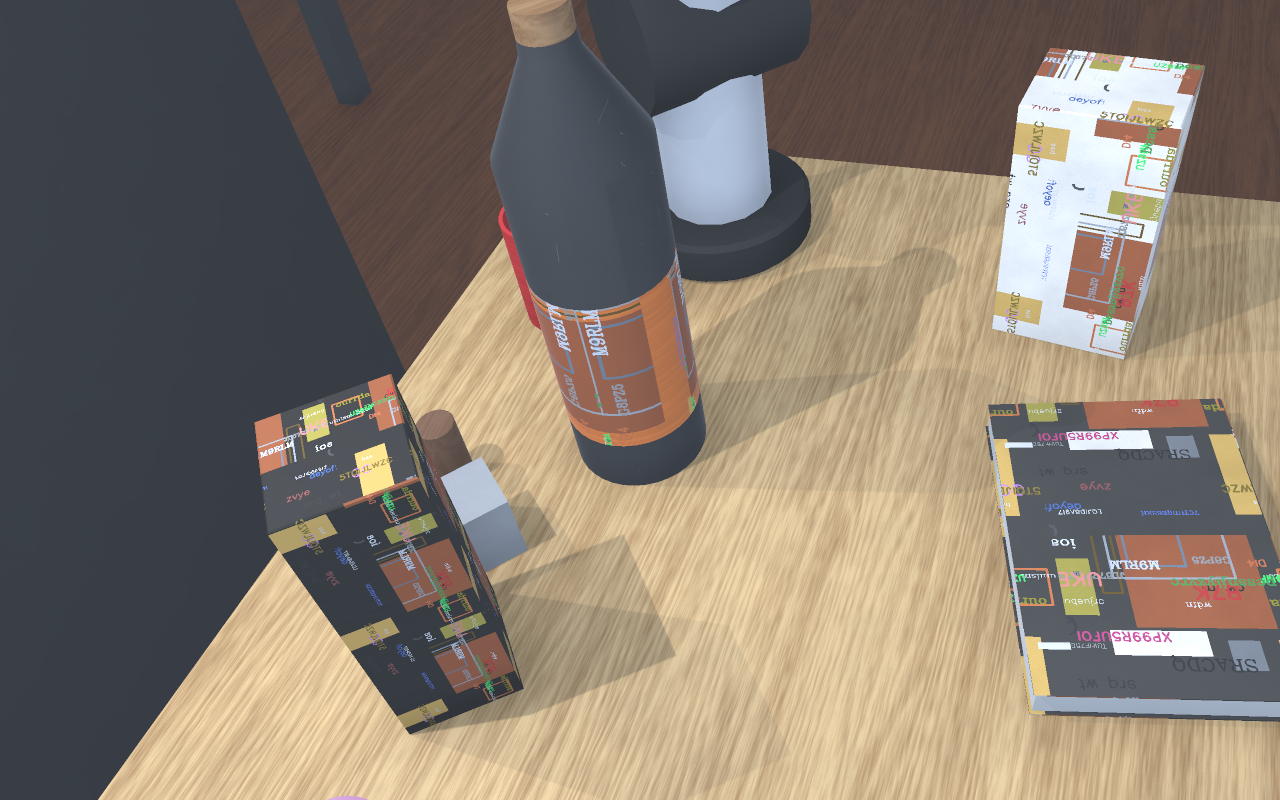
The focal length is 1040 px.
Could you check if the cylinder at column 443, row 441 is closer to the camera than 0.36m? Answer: No
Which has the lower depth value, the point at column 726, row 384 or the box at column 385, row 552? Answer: box at column 385, row 552
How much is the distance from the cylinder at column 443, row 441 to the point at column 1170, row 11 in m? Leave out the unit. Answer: 2.004
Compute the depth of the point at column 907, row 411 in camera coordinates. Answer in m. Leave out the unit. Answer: 0.686
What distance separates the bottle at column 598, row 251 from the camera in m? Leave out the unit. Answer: 0.539
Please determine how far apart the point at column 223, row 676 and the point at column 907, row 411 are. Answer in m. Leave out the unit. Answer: 0.460
